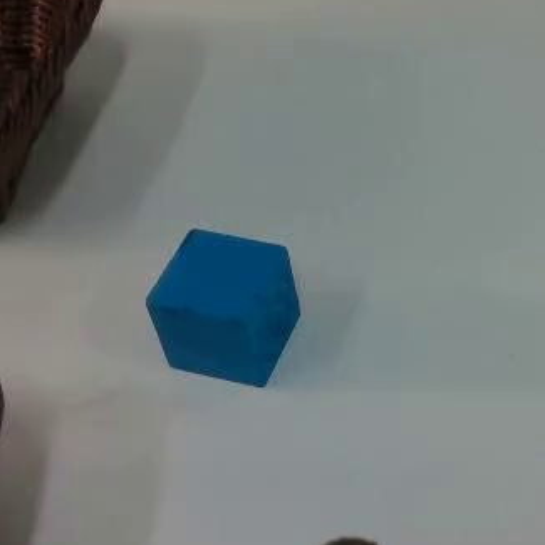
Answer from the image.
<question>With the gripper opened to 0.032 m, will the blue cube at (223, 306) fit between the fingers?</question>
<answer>No.</answer>
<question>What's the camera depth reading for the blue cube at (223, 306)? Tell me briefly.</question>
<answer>Around 0.450 m.</answer>
